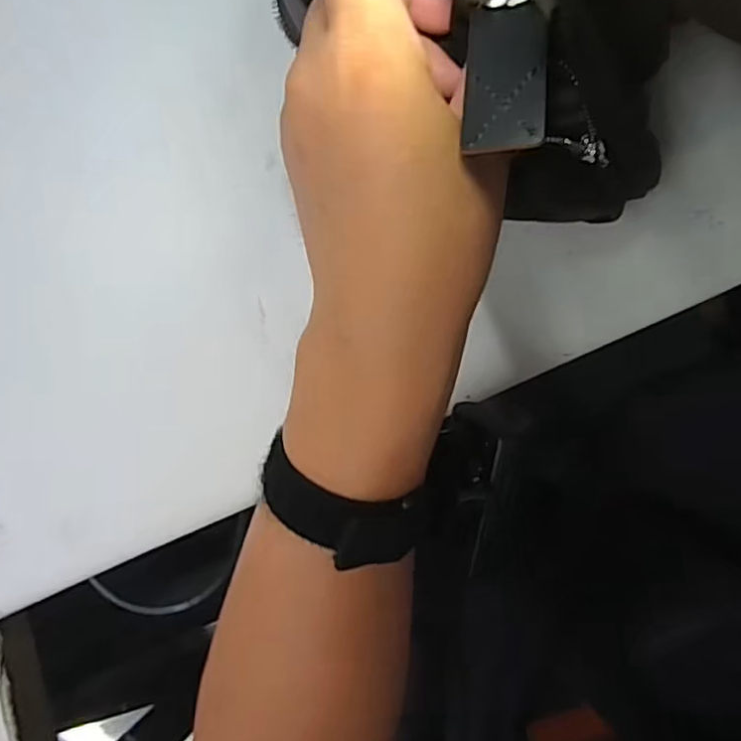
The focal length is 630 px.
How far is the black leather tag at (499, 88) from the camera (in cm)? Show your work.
Endpoints: (505, 6), (500, 153)
Real span: about 4.5 cm
Span in the image = sqrt((505 - 500)^2 + (153 - 6)^2) = 147 px
Depth = focal length * real span / span in the image = 630 * 4.5 / 147 = 19.3 cm
